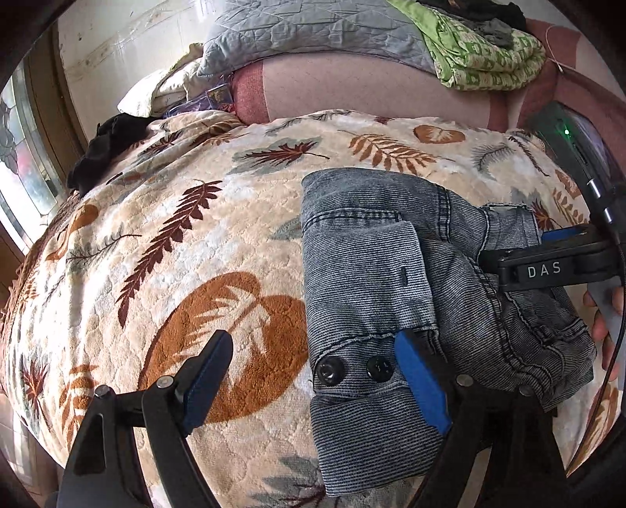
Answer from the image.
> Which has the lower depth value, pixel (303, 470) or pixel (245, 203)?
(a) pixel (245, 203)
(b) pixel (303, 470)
b
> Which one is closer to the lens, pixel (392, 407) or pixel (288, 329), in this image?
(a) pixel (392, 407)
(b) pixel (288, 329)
a
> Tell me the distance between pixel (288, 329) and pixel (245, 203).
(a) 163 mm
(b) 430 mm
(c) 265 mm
a
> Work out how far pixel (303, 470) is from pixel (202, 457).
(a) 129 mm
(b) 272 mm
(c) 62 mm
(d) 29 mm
c
